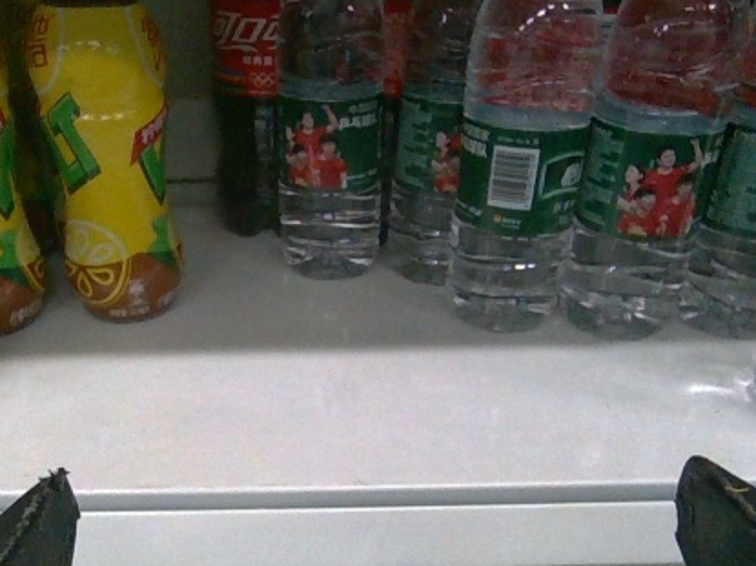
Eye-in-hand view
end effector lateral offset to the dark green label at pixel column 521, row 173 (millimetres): 99 right
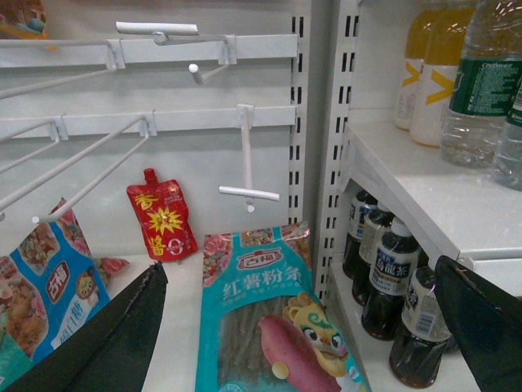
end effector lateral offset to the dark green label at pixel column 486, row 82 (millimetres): 212 right
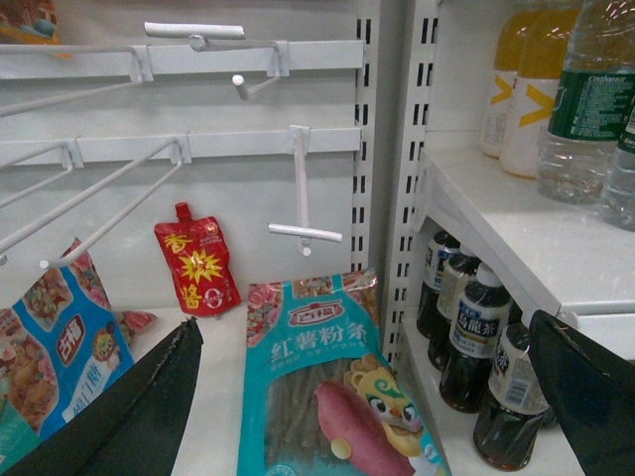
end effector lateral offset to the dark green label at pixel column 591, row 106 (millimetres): 215 right
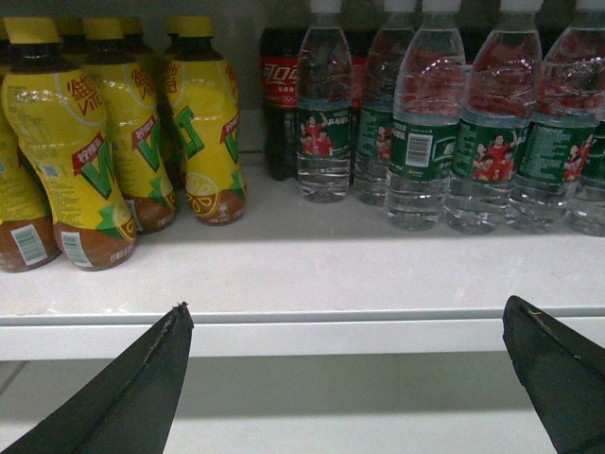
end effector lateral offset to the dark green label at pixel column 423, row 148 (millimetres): 99 right
